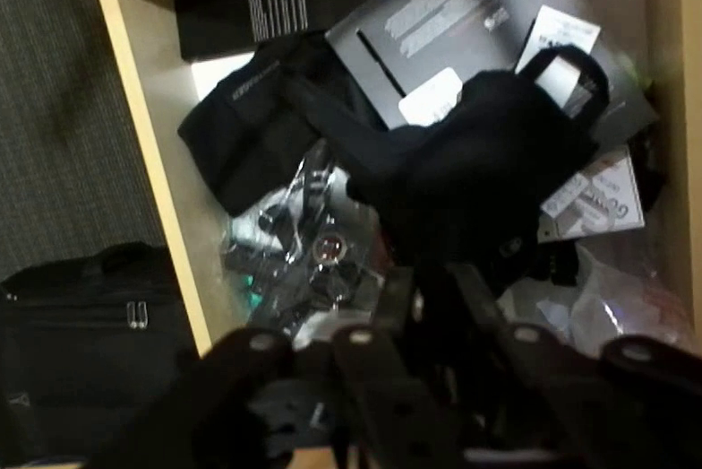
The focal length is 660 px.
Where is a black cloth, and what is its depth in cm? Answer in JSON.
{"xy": [248, 138], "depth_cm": 46.7}
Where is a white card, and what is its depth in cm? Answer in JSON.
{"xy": [427, 104], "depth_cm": 39.8}
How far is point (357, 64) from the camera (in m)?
0.41
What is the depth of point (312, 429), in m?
0.12
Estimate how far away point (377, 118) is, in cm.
41.5
